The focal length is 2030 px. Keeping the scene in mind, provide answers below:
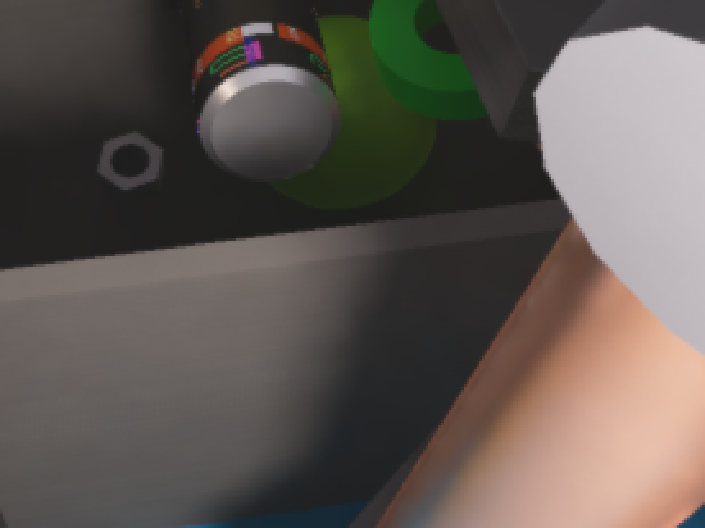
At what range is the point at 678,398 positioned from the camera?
37.2 centimetres

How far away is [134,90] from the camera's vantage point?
0.917m

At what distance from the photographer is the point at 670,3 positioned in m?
0.267

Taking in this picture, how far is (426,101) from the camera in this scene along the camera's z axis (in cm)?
74.7

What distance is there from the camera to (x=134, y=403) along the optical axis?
71.0 cm

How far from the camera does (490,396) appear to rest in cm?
45.7
